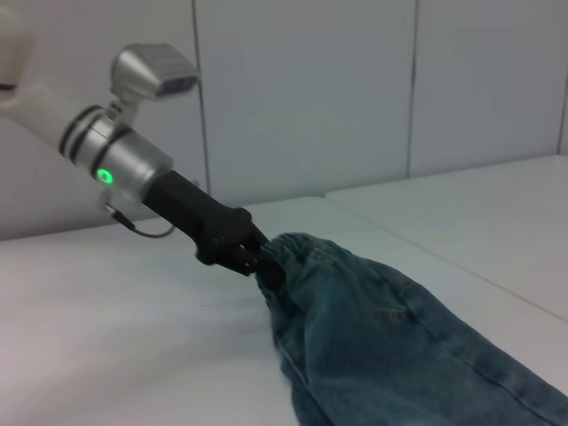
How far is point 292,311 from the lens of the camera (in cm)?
47.6

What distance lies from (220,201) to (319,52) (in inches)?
11.61

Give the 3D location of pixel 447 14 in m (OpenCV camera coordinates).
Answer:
(0.271, -0.343, 0.930)

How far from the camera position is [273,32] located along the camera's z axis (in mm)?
835

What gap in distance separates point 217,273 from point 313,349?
0.237m

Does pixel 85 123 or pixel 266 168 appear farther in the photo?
pixel 266 168

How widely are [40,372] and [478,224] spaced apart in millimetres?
586

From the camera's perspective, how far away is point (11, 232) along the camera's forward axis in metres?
0.790

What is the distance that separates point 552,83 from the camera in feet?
3.510

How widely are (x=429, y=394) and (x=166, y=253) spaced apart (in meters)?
0.413

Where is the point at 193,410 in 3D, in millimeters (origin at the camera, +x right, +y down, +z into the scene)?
(-71, 144, 397)

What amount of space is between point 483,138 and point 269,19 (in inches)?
19.72

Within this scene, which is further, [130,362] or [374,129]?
[374,129]

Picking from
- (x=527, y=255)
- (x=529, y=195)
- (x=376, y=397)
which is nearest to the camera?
(x=376, y=397)

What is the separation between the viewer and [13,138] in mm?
744

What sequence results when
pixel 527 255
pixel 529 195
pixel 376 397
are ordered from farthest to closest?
pixel 529 195, pixel 527 255, pixel 376 397

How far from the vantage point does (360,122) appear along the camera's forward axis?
95.6cm

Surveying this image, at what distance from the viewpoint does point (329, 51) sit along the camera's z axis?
0.883 m

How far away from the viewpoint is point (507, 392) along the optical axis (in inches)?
15.55

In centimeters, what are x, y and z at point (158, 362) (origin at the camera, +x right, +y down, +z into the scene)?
(-11.1, 12.6, 45.8)

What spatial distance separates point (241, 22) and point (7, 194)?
420mm

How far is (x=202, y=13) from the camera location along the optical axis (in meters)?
0.783

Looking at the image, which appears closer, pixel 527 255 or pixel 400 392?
pixel 400 392
